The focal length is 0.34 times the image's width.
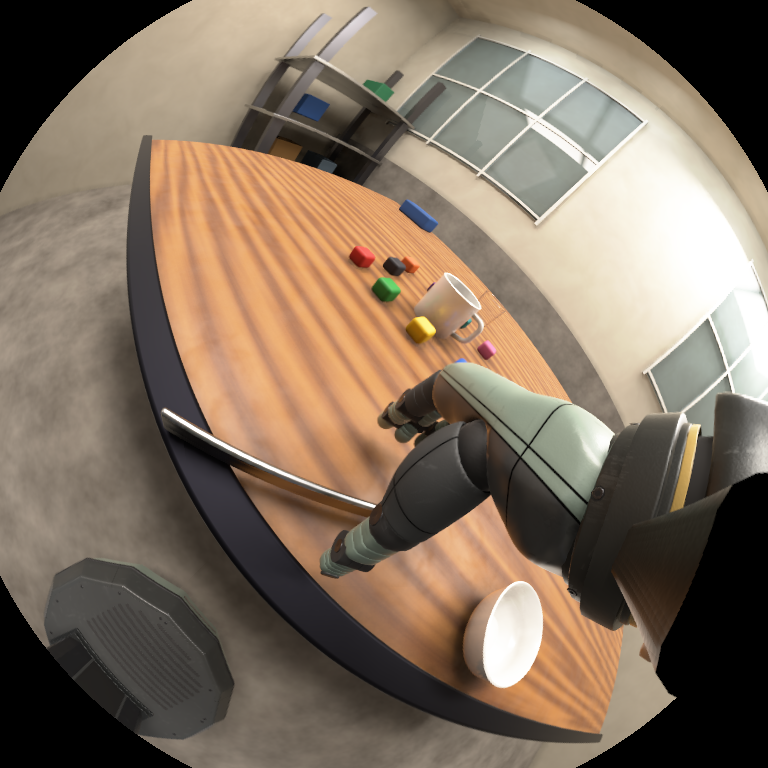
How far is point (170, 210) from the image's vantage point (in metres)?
0.250

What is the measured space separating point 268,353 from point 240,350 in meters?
0.030

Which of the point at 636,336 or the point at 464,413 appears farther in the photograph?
the point at 636,336

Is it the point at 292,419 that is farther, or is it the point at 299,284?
the point at 299,284

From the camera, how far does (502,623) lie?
0.634 ft

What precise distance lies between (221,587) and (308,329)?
0.894 meters

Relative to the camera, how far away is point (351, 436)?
0.253m

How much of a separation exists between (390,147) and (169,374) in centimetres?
299.4

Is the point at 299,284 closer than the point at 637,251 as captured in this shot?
Yes

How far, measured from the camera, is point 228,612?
1.635 feet

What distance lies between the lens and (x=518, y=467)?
2.53 inches

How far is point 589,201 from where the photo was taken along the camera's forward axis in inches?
47.65

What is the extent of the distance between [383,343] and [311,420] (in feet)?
0.604

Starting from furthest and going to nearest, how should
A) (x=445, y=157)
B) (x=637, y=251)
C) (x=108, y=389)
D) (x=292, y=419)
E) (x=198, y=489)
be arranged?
(x=445, y=157) > (x=637, y=251) > (x=108, y=389) > (x=292, y=419) > (x=198, y=489)

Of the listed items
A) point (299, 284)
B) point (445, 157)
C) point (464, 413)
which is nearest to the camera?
point (464, 413)

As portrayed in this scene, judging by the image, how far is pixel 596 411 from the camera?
165.9 cm

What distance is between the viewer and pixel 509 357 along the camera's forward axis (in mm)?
789

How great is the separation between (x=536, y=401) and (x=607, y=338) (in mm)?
2278

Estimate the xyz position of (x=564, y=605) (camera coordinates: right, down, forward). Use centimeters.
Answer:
(35.1, 43.1, 28.0)

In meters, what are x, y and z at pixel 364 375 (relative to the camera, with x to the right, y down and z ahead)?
(-0.024, -0.010, 0.314)

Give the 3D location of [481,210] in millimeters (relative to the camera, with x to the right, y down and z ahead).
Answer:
(837, -1490, 1765)

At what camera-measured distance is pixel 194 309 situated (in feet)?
0.695

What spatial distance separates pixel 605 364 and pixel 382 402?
7.255ft
